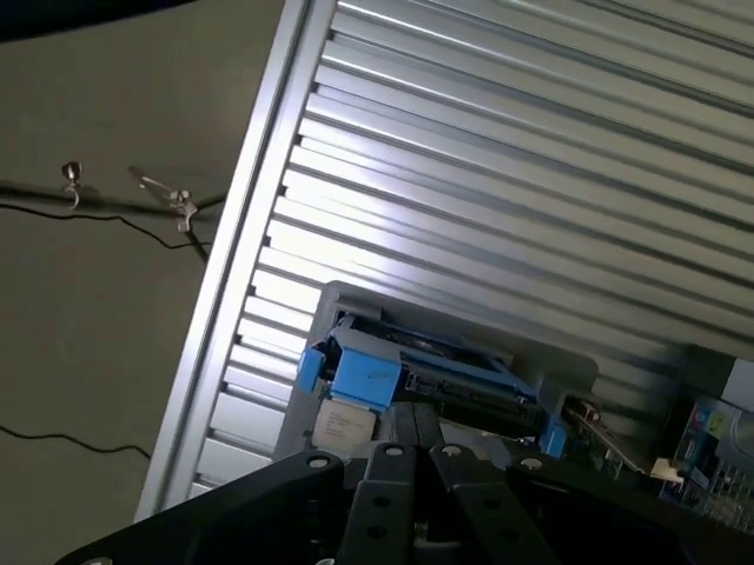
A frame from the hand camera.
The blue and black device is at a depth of 19.4 centimetres.
